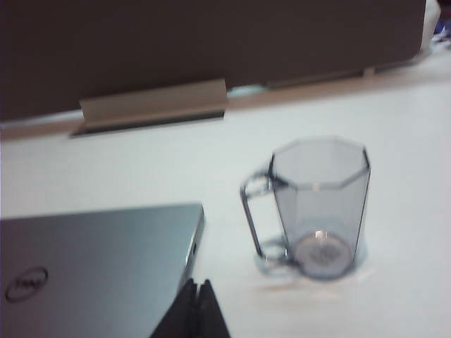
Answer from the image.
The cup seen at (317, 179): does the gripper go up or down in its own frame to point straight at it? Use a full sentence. In the end effector's frame, the vertical direction toward the cup seen at (317, 179) is down.
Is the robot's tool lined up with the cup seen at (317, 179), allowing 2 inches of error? no
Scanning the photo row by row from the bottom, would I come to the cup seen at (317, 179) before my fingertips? No.
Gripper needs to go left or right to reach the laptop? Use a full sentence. Compared with the jaws, the laptop is off to the left.
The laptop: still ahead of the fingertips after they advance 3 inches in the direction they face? yes
